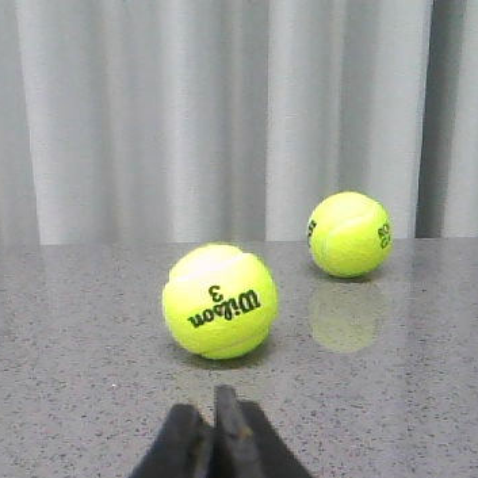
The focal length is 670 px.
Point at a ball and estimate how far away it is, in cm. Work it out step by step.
Pixel: (220, 303)
Opposite edges: (161, 301), (276, 301)
Span in pixels = 276 − 161 = 115 px
Actual span ≈ 6.5 cm
Distance = focal length × actual span / span in pixels = 670 × 6.5 / 115 = 37.9 cm
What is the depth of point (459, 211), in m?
0.65
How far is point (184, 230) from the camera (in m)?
0.65
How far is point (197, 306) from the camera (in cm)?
36.0
